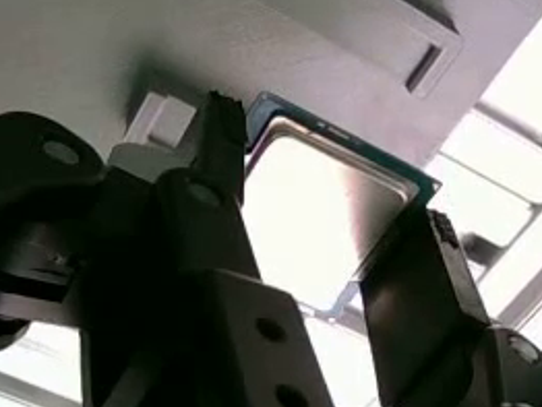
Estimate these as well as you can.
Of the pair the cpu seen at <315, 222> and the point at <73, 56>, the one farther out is the point at <73, 56>.
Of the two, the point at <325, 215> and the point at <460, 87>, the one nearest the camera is the point at <325, 215>.
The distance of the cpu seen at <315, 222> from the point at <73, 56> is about 3.3 inches.
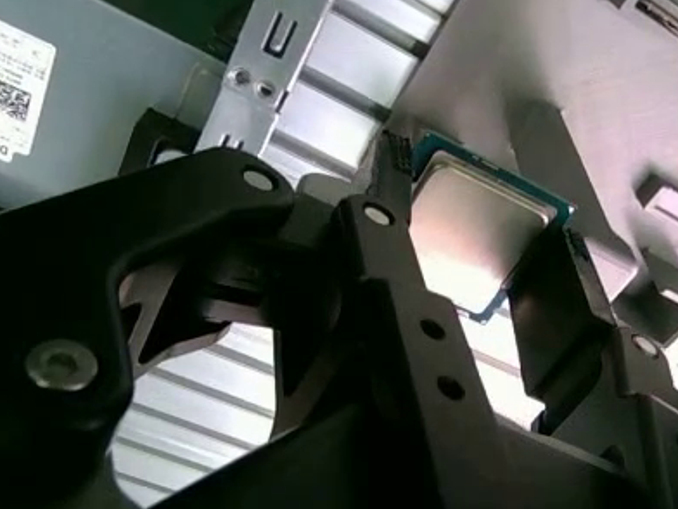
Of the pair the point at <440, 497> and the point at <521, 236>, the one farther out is the point at <521, 236>.
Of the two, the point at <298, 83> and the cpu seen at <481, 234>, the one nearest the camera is the cpu seen at <481, 234>.
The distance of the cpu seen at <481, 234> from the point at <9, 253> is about 3.7 inches.
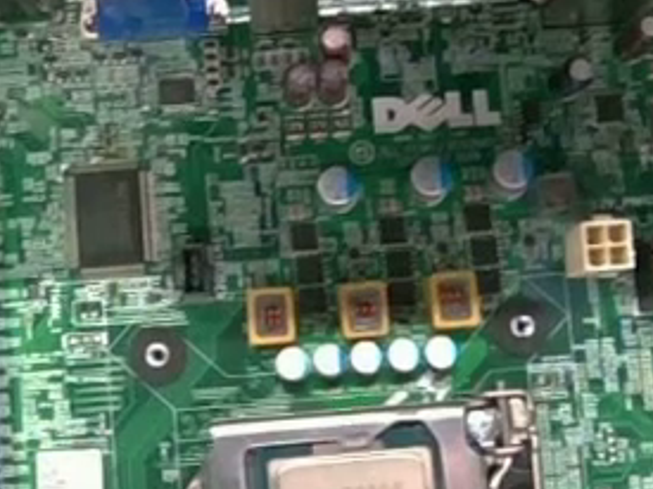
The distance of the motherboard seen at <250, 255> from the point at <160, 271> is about 0.7 inches.
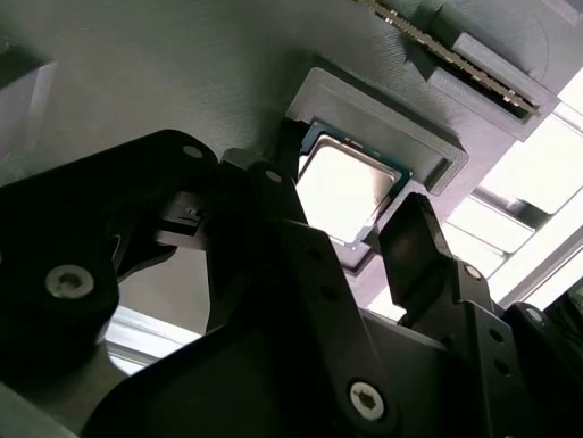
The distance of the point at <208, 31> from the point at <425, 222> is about 3.4 inches.
